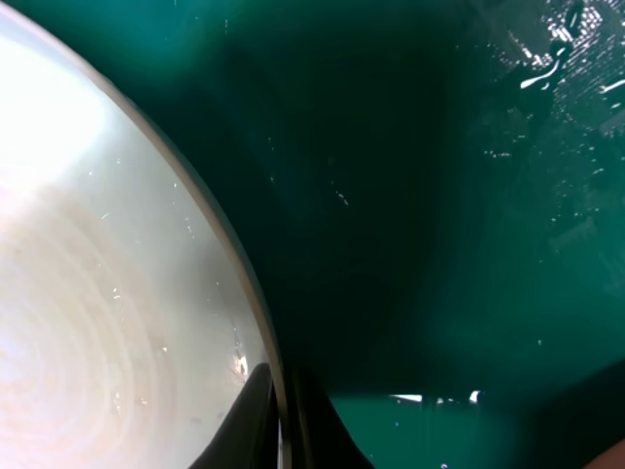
[request] Need depth of the pale bluish plate at (39, 261) from the camera. Answer in mm.
[reply] 96
[request] How far off is pixel (494, 59) from whoever took this picture in mm?
[reply] 71
[request] What's the depth to the turquoise tray at (456, 194) in mm?
[reply] 79
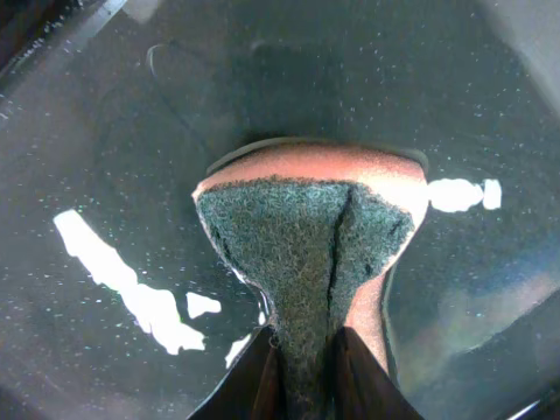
[request] Need depth of the folded sponge at (307, 233) from the camera. Answer in mm.
[reply] 77
[request] How far off is pixel (22, 229) from whoever took this picture in mm?
[reply] 105
[request] What's the depth to pixel (291, 69) in mm?
[reply] 92
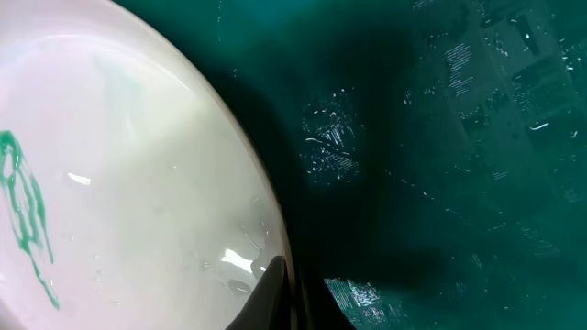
[request] Need depth of the white plate at (119, 183) from the camera. Answer in mm.
[reply] 112
[request] How far off is the wet tray at (459, 137) from whoever took this picture in mm?
[reply] 77
[request] What's the depth to pixel (548, 49) in mm?
[reply] 67
